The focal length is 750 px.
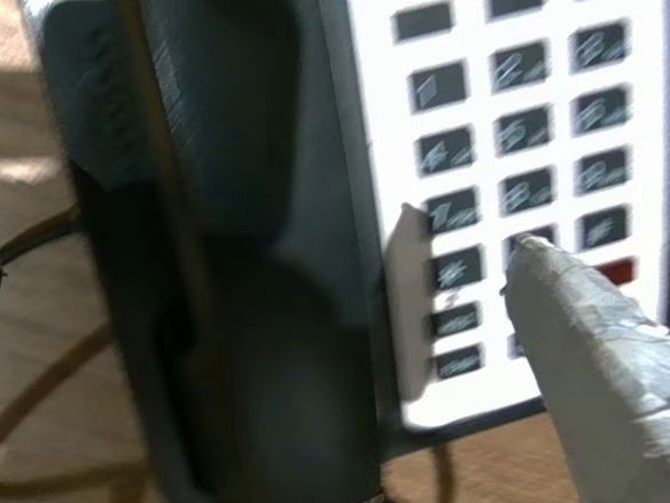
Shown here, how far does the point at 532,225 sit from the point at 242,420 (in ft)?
0.263

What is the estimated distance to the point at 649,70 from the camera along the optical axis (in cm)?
18.4

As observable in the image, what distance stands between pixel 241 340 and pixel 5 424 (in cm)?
9.9

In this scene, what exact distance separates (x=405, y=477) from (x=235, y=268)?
136 mm

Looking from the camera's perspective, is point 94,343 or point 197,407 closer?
point 197,407

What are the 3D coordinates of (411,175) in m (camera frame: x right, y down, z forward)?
(0.016, -0.016, 0.171)

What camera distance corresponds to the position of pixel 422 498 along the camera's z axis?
0.868 feet

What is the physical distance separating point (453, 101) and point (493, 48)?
1.3 centimetres

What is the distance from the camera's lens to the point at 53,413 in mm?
214

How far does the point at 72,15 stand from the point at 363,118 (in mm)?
63

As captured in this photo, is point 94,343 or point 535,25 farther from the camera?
point 94,343

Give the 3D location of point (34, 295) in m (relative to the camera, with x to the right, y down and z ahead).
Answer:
(-0.085, 0.012, 0.205)

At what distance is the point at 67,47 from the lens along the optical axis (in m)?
0.149

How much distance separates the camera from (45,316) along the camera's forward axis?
20.7cm

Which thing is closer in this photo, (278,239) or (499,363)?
(278,239)

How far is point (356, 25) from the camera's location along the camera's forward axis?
0.158 metres

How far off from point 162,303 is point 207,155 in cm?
3.9

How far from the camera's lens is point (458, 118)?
17.1 cm

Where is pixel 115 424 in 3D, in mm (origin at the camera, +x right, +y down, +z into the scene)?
(-66, 53, 221)

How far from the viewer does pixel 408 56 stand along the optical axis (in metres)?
0.163

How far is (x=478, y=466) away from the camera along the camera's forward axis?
10.82 inches
